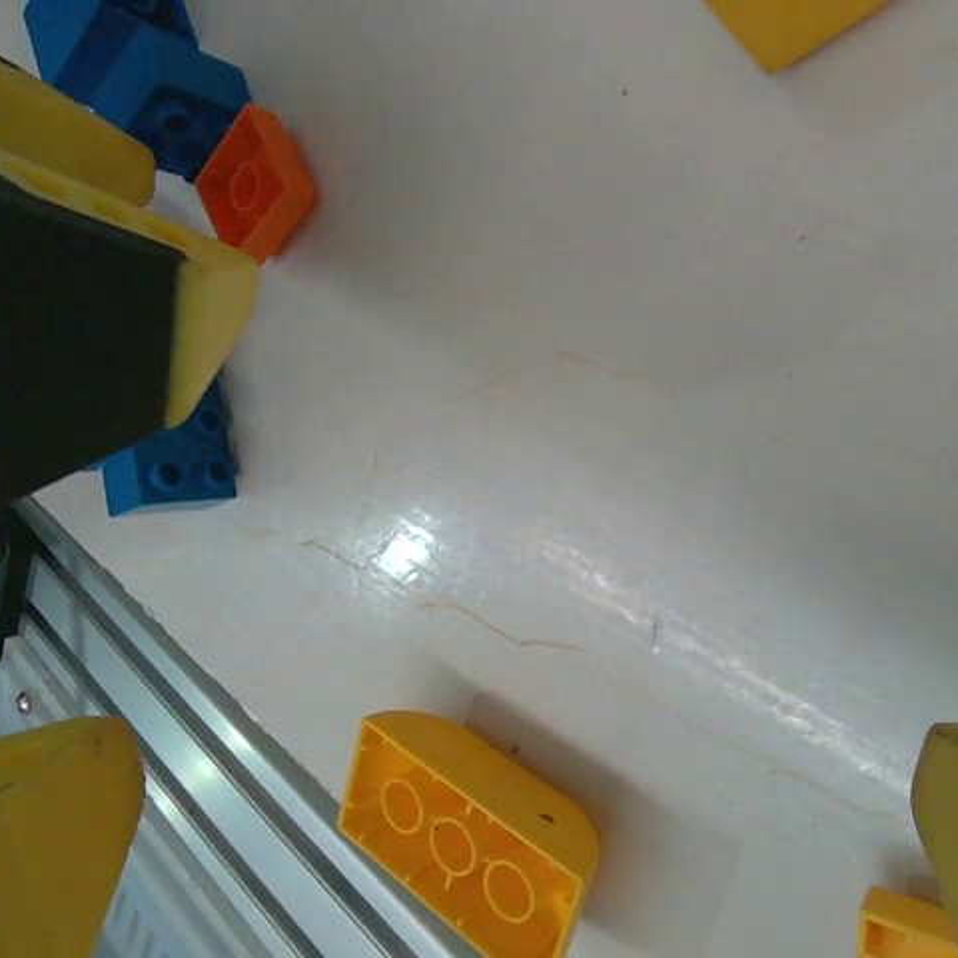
If this photo were printed and then turned round through a full circle, which side would the blocky yellow-orange brick near <781, 30> be on, right or left?
Options: left | right
Answer: right
If this photo were flipped left-to-right, would the blocky yellow-orange brick near <781, 30> appear to the left or right of the yellow block near <478, 837>?
Options: left | right
Answer: left
In pixel coordinates with the origin at the top-left and y increasing downward, which has the smaller y value: the yellow block near <478, 837> or the blocky yellow-orange brick near <781, 30>?
Options: the blocky yellow-orange brick | the yellow block
Answer: the blocky yellow-orange brick
